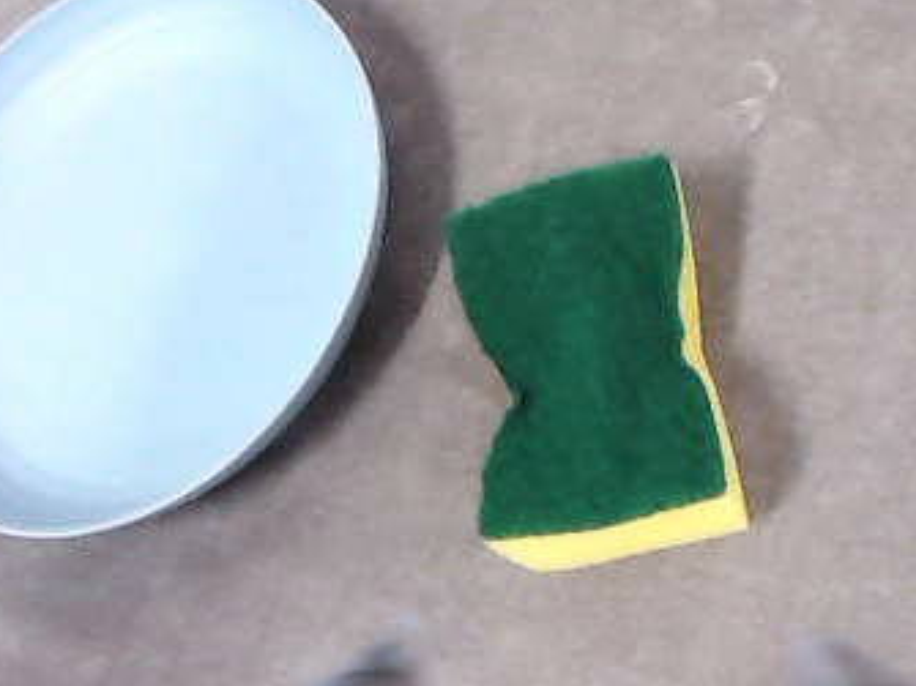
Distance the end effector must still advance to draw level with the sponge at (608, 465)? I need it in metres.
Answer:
0.170 metres.
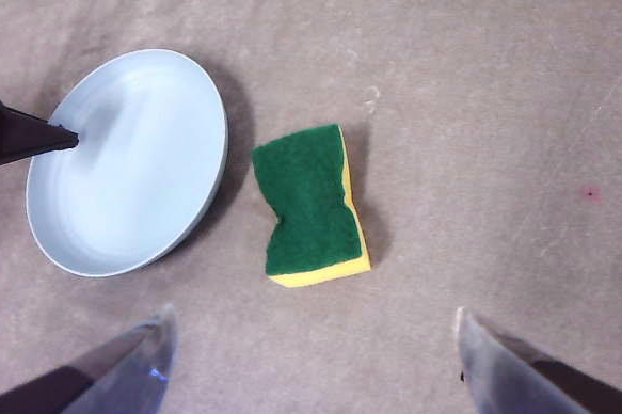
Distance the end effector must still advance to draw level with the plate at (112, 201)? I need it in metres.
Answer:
0.284 metres.
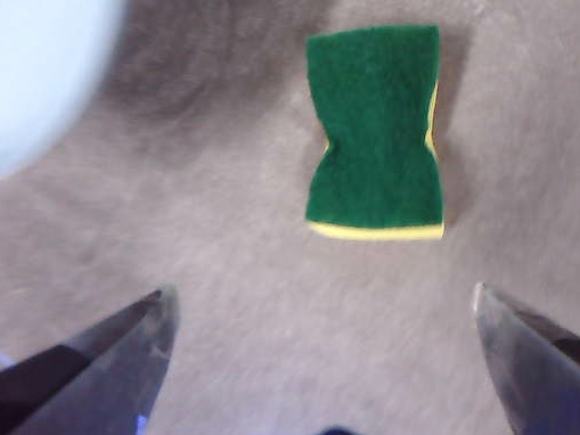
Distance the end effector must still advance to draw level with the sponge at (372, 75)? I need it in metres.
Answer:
0.139 metres.
